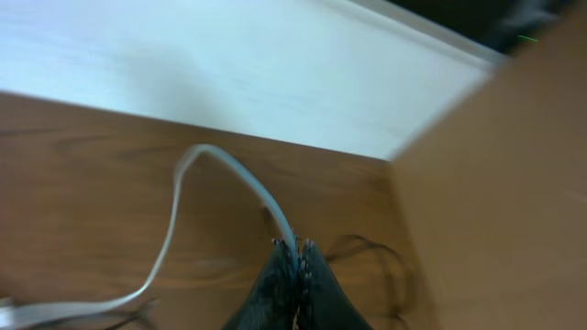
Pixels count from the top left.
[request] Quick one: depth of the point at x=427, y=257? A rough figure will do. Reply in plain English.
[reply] The scene depth at the point at x=427, y=257 is 73 cm.
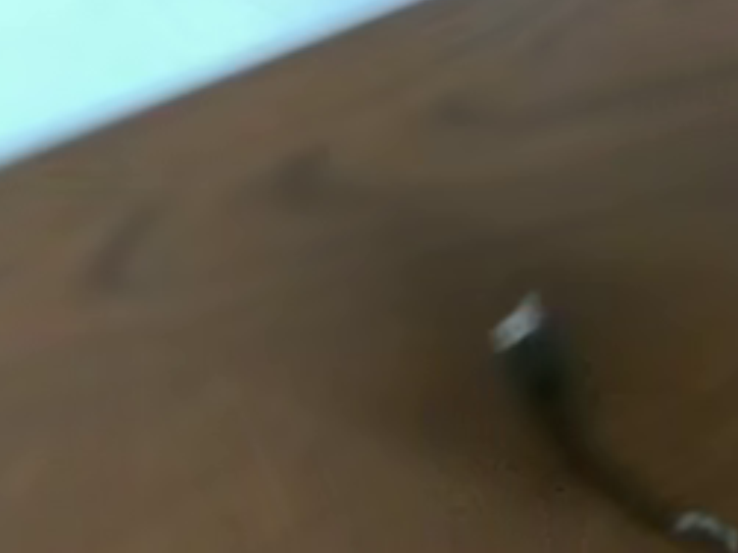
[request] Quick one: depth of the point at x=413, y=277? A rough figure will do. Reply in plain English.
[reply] The scene depth at the point at x=413, y=277 is 38 cm.
